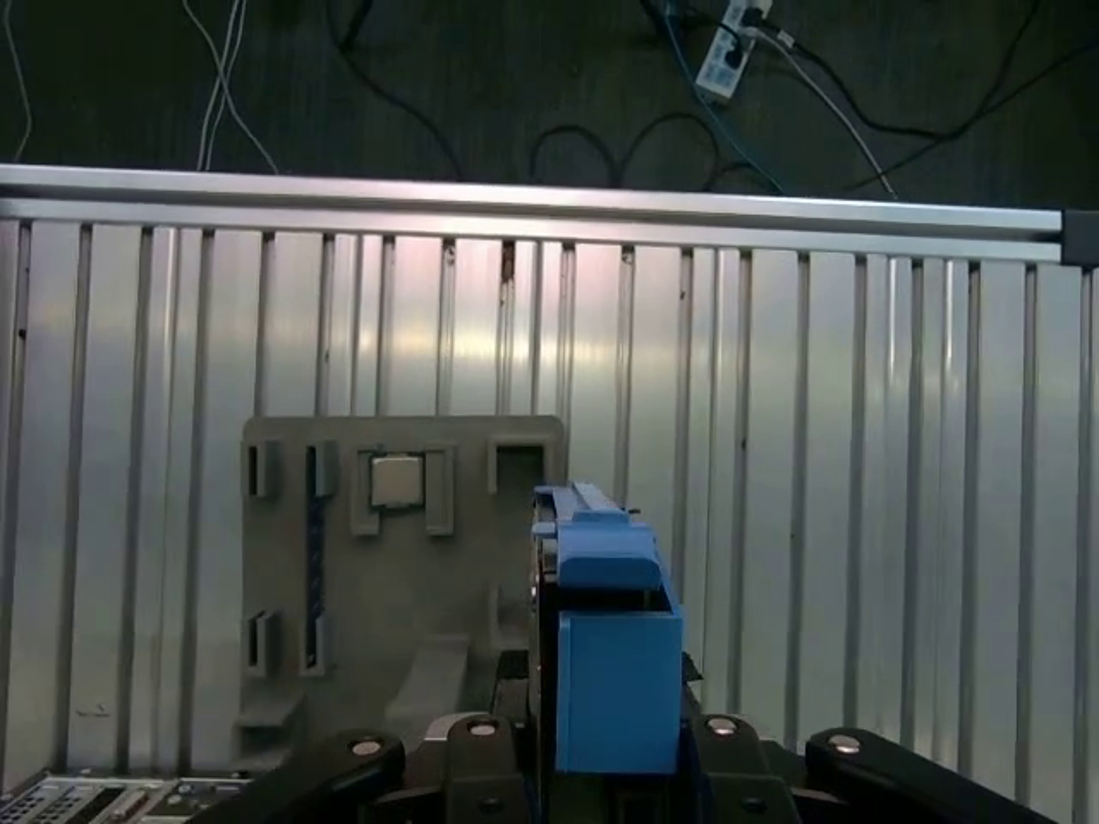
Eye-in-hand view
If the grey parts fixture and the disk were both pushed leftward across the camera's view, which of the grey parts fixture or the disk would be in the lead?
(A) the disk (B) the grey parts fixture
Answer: (B) the grey parts fixture
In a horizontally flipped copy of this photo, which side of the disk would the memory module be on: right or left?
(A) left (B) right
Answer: (B) right
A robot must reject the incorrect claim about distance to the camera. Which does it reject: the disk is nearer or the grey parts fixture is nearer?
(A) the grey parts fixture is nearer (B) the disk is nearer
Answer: (A) the grey parts fixture is nearer
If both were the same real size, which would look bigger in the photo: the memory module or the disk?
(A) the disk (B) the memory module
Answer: (A) the disk
